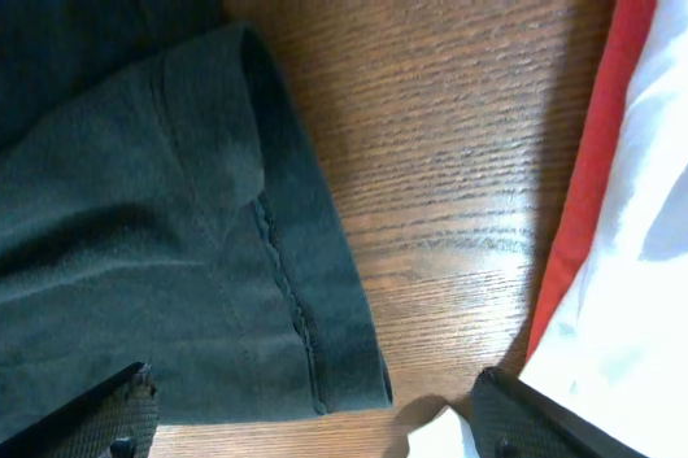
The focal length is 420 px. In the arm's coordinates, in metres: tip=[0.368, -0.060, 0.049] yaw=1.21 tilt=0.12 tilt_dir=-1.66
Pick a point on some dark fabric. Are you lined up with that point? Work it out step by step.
Dark fabric: at (123, 235)
Where the gripper would land: (332, 269)
Gap right in the picture ≈ -0.066 m
Gap up in the picture ≈ 0.014 m
Picture right, in the arm's axes = (cos(yaw), sin(yaw)) = (cos(1.21), sin(1.21)) = (0.353, 0.936)
Picture up, in the arm's axes = (-sin(yaw), cos(yaw)) = (-0.936, 0.353)
Move = gap right × picture right + gap up × picture up = -0.066 × (0.353, 0.936) + 0.014 × (-0.936, 0.353) = (-0.036, -0.057) m
Goal = tip + move = (0.368, -0.060) + (-0.036, -0.057) = (0.332, -0.117) m
Length of the move = √((-0.036)² + (-0.057)²) = 0.067 m
Lined up (within 0.02 m)? 0.067 ≥ 0.02, so no
